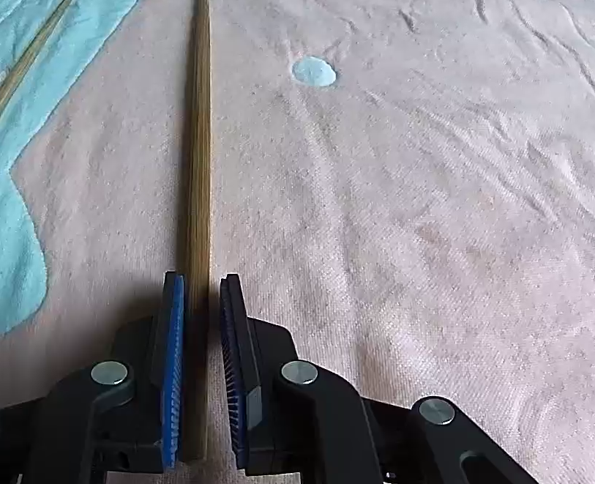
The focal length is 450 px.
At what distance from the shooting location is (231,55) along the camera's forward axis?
19.3cm

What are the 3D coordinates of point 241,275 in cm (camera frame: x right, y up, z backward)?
(-1.7, -1.0, -13.7)

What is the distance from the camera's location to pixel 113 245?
0.457ft

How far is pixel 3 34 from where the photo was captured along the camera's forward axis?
205 millimetres

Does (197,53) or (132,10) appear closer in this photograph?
(197,53)

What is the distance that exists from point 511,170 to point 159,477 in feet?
0.52

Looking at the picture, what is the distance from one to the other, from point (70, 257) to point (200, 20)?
0.14 meters

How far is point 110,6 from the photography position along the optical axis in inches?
8.56

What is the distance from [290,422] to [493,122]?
0.15 metres

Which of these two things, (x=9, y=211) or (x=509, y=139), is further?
(x=509, y=139)

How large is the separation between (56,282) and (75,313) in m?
0.01

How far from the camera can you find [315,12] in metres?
0.21

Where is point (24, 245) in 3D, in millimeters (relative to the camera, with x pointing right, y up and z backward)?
(-94, -4, -137)

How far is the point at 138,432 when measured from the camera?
0.224 ft

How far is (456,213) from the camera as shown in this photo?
152 mm

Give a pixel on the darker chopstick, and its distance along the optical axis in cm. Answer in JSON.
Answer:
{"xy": [197, 158], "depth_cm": 15.8}

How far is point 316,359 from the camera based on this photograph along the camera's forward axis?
0.12 metres

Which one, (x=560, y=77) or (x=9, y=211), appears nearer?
(x=9, y=211)
